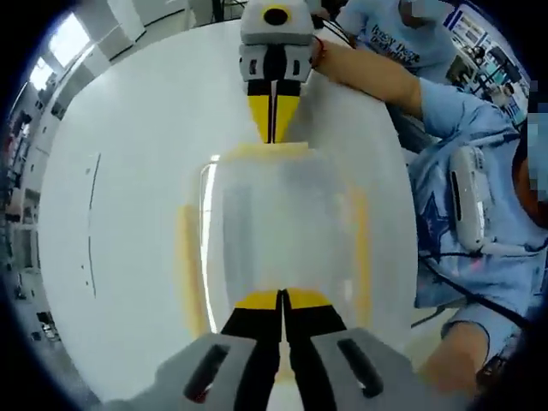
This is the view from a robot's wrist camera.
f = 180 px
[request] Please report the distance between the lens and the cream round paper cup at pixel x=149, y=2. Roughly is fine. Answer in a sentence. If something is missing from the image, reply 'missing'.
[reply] missing
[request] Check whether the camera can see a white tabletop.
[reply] Yes.
